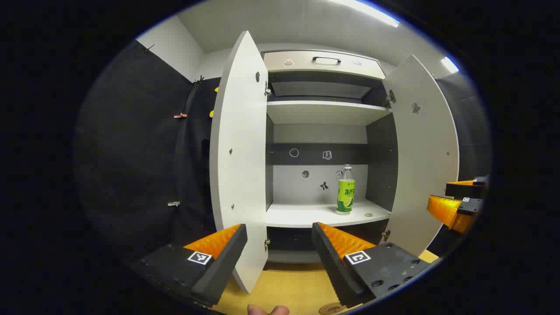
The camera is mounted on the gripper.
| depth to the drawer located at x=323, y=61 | 40 centimeters |
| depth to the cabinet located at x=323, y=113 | 53 centimeters |
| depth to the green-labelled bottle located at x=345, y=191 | 46 centimeters |
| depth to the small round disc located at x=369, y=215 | 41 centimeters |
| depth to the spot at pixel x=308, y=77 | 48 centimeters |
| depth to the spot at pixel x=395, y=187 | 38 centimeters |
